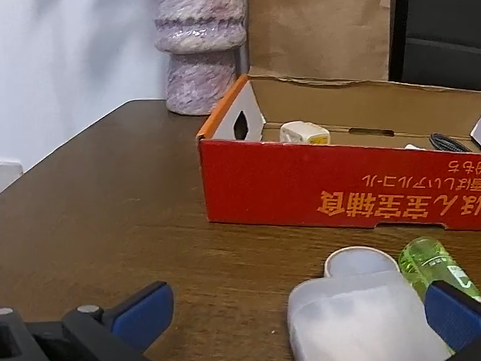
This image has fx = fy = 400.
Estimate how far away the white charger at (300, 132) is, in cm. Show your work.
True size: about 5.1 cm
Edges: (279, 132), (329, 133)
Apparent size = sqrt((329 - 279)^2 + (133 - 132)^2) = 50 px
Depth = focal length * true size / apparent size = 400 * 5.1 / 50 = 40.8 cm
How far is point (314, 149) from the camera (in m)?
0.270
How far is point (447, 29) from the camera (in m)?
0.463
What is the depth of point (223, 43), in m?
0.500
